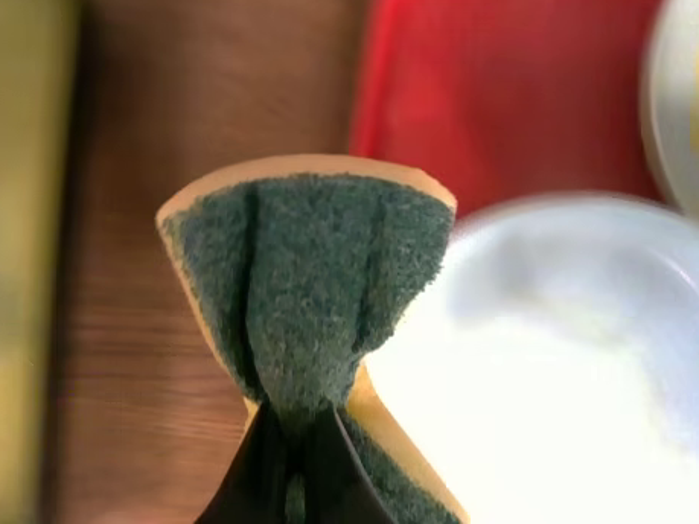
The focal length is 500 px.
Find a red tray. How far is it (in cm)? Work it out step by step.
Location: (498, 104)
Endpoints: (360, 95), (637, 95)
Apparent size = 637 − 360 = 277 px
Real size ≈ 12.7 cm
Distance from the camera = focal length × real size ÷ apparent size = 500 × 12.7 ÷ 277 = 22.9 cm
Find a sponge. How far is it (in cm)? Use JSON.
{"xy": [305, 235], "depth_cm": 8.5}
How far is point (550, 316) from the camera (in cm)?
21.1
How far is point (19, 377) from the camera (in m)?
0.21
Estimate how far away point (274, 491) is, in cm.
6.8
